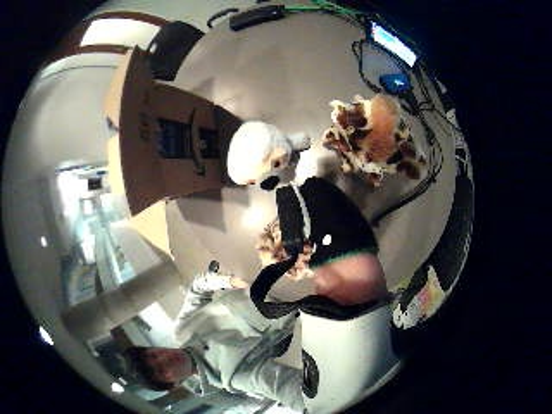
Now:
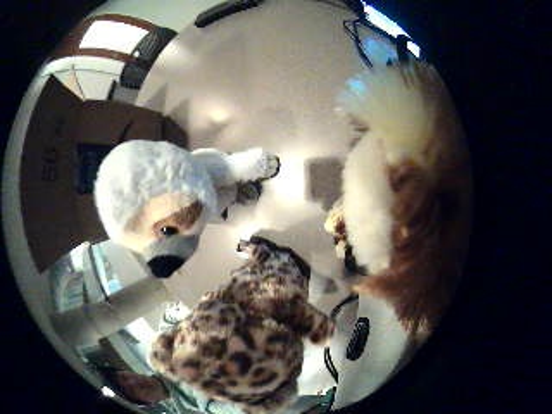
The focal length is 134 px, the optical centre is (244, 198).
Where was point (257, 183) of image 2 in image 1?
[298, 153]
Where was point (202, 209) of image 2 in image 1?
[288, 156]
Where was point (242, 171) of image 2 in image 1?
[296, 144]
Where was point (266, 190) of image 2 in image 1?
[302, 157]
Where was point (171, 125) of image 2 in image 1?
[224, 112]
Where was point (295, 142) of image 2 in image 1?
[319, 129]
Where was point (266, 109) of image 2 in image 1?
[301, 108]
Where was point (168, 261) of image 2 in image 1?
[273, 180]
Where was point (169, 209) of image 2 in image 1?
[280, 153]
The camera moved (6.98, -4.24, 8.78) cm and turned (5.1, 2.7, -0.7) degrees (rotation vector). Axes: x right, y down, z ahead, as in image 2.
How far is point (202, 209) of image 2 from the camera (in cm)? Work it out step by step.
In image 1: (288, 156)
Lens distortion: small
With the camera's turn undone = (288, 156) rotated by (-5.1, -2.7, 0.7) degrees = (281, 170)
Disparity in x = 281 - 202 = 79 px
Pixels from centre = 281 - 244 = 37 px
Depth = (focal length * move right - pixels from centre * move ahead) / disparity = (134 * 6.98 - 37 * 8.78) / 79 = (935.32 - 324.86) / 79 = 610.46 / 79 = 7.7 cm
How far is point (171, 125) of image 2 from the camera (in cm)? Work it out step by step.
In image 1: (224, 112)
Lens distortion: too large to triangulate
Depth by eye ≈ 20.0 cm
